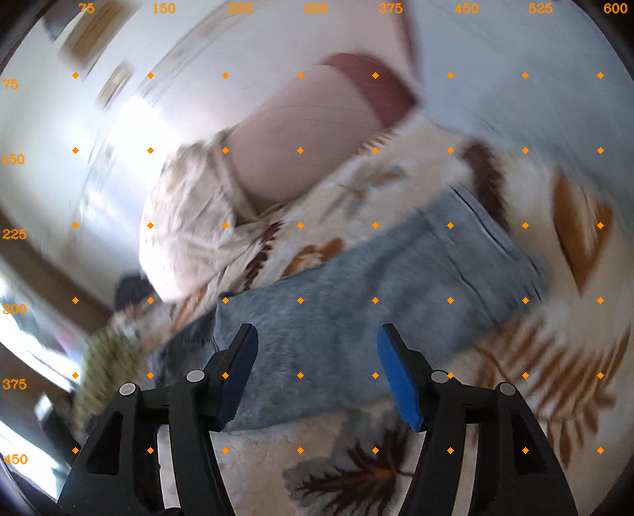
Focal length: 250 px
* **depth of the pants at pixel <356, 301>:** 28 centimetres
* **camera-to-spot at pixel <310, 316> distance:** 29 centimetres
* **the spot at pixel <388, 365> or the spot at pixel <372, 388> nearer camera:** the spot at pixel <388, 365>
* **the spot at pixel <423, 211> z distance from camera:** 29 centimetres
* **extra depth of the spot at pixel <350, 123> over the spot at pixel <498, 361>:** 33 centimetres
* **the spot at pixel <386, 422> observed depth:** 17 centimetres
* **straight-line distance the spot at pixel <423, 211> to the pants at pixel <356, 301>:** 14 centimetres
